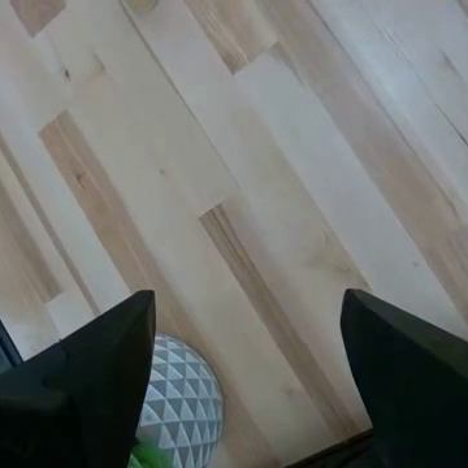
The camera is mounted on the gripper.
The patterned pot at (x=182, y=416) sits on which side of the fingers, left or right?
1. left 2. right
1
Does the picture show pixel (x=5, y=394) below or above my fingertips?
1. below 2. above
1
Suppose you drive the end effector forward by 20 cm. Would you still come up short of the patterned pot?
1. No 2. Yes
1
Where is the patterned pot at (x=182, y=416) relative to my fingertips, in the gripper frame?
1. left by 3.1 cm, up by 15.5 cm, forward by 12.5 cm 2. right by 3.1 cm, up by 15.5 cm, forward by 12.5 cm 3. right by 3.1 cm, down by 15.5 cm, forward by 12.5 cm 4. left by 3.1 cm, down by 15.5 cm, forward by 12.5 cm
4
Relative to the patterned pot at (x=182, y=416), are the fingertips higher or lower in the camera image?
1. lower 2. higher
2
